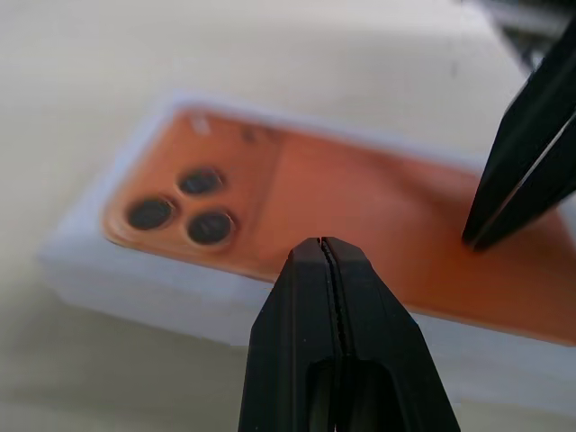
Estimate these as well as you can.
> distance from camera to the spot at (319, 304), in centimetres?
The depth is 6.6 centimetres.
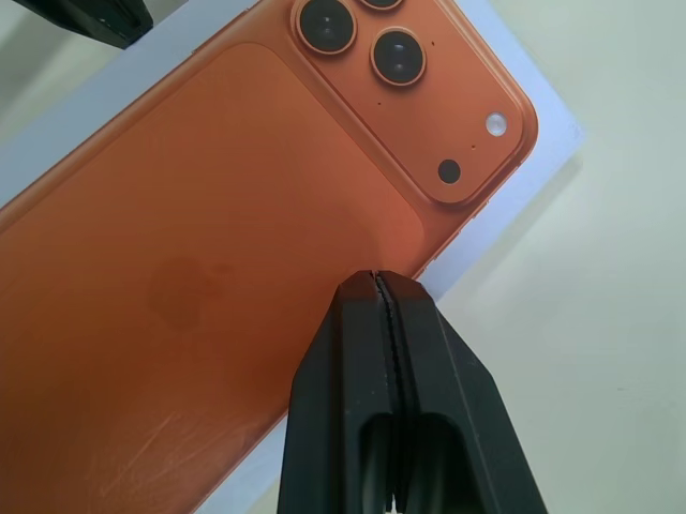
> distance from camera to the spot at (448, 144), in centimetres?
The depth is 10.9 centimetres.
